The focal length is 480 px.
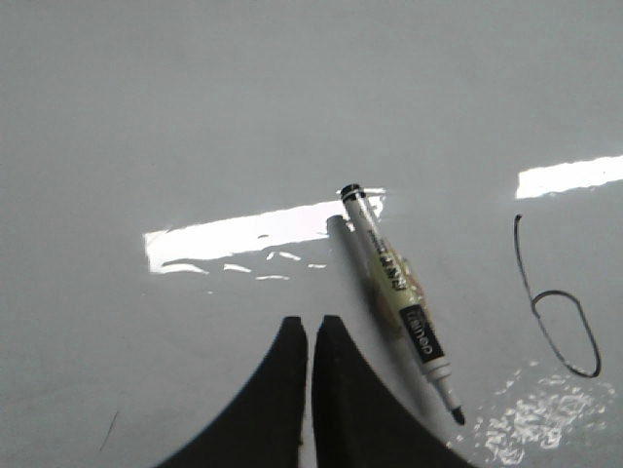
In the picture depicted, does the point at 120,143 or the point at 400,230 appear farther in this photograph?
the point at 400,230

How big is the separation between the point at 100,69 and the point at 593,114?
1.268ft

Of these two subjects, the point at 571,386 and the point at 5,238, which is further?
the point at 571,386

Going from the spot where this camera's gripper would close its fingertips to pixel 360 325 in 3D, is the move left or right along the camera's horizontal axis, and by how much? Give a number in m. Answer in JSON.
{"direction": "right", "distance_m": 0.027}

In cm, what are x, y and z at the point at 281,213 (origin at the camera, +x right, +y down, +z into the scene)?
(-1.8, -0.1, 28.9)

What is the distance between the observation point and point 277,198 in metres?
0.293

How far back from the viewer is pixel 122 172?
276mm

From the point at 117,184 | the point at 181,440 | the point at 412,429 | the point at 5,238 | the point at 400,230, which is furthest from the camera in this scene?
the point at 400,230

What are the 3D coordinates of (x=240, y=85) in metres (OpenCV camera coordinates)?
(-0.049, -0.088, 0.329)

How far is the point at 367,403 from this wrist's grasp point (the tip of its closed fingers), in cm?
4.0

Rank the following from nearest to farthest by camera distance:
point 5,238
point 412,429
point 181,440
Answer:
point 412,429
point 181,440
point 5,238

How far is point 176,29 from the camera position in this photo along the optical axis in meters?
0.337

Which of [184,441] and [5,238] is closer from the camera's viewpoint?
[184,441]

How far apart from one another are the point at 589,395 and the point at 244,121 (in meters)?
0.265

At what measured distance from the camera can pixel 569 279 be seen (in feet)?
1.044

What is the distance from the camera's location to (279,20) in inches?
14.48

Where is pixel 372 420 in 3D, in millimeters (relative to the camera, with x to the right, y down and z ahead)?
(9, 31, 72)

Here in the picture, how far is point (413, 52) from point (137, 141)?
0.231 m

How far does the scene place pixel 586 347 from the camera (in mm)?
295

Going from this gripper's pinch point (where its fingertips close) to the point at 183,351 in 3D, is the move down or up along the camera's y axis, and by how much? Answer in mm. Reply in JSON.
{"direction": "down", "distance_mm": 34}

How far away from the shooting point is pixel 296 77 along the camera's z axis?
1.136 feet

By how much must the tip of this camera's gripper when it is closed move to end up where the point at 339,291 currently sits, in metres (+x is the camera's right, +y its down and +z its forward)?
(0.016, 0.010, 0.156)

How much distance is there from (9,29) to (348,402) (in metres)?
0.332

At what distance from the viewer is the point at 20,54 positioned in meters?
0.296

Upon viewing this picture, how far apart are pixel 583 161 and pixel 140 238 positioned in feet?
1.090

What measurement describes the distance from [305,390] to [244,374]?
0.163 meters

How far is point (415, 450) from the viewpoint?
0.212 ft
